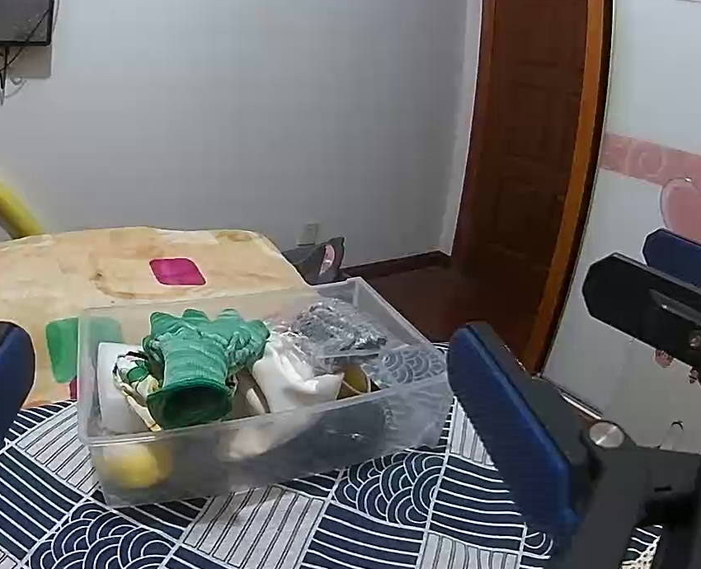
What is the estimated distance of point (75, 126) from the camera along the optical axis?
1.32m

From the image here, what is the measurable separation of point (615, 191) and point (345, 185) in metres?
1.13

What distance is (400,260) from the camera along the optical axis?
8.083 feet

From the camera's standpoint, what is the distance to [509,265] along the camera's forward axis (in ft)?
7.47

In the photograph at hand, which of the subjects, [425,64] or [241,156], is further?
[425,64]

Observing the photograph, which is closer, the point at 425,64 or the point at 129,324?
the point at 129,324

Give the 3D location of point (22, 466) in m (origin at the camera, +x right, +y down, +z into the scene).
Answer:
(-0.218, 0.142, 0.289)

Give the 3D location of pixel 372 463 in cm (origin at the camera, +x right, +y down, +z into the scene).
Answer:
(2.1, 13.5, 36.6)

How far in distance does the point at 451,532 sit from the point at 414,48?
6.765 ft

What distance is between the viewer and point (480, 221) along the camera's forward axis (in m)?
2.37

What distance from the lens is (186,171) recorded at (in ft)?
5.30

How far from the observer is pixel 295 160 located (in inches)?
73.42

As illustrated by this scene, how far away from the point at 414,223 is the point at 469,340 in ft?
7.68

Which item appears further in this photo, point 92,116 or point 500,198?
point 500,198

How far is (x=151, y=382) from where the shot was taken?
0.29 meters

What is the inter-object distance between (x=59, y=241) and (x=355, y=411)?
723mm

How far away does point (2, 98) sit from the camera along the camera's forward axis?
3.748ft

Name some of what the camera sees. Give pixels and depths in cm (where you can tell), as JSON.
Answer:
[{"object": "clear bag", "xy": [336, 328]}, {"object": "green knit glove", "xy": [199, 360], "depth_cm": 27.6}, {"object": "clear plastic bin", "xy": [159, 475]}]
